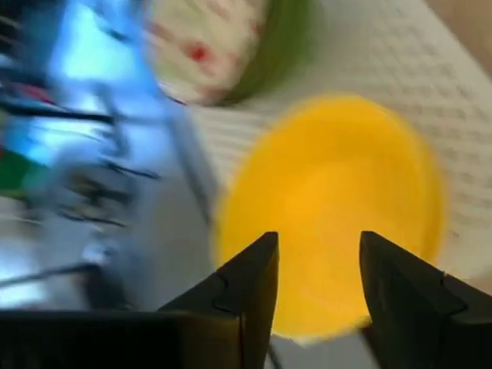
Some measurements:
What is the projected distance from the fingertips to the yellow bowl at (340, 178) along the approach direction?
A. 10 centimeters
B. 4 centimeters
A
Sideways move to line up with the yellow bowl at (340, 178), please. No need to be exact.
2 centimeters right.
